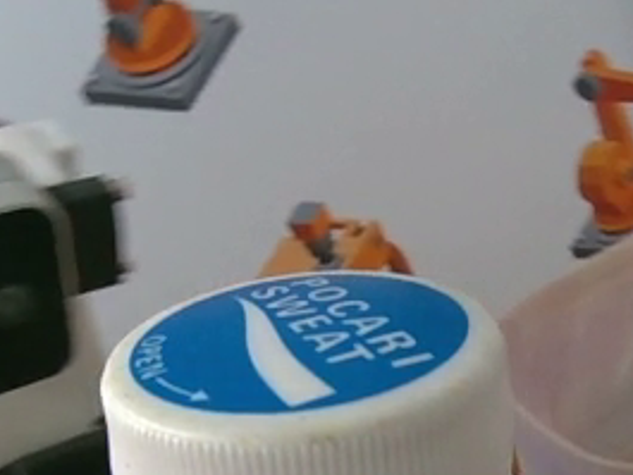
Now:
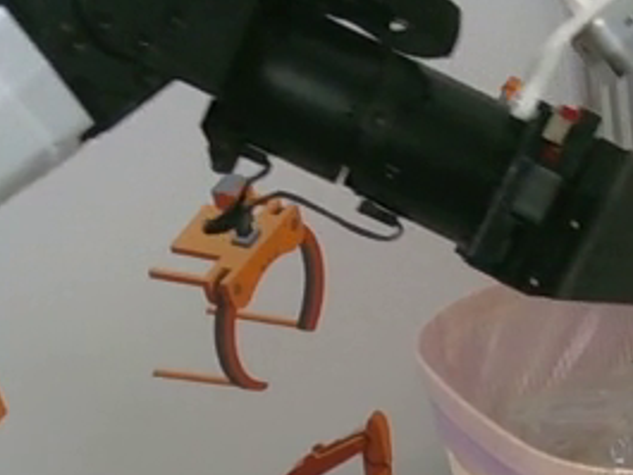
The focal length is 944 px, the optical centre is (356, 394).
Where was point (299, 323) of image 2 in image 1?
hidden
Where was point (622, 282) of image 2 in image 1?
moved
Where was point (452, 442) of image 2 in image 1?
[521, 452]
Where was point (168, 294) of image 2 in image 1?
hidden
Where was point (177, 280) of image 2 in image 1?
hidden
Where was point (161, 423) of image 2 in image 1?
hidden
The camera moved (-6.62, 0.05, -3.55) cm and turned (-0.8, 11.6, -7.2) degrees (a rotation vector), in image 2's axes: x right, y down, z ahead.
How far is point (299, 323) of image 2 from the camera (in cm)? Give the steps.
In image 1: hidden, so can't triangulate
Depth by eye ≈ 82.2 cm
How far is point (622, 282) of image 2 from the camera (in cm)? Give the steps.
In image 1: it moved, so can't triangulate
Depth by eye ≈ 34.0 cm
